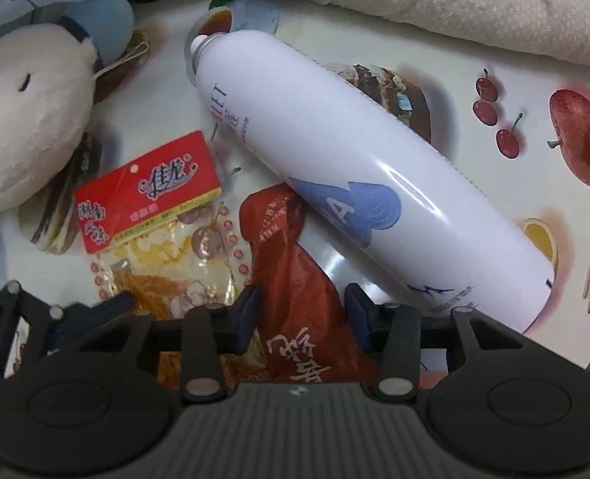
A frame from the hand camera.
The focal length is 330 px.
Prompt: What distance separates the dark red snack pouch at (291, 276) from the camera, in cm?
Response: Approximately 12.9 cm

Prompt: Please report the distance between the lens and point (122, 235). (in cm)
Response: Approximately 16.7 cm

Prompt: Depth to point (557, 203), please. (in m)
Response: Approximately 0.154 m

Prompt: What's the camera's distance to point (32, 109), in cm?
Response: Approximately 12.5 cm

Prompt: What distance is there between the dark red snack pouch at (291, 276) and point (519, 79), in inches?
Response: Approximately 7.9 in

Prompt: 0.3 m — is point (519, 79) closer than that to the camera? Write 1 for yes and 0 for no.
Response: 1

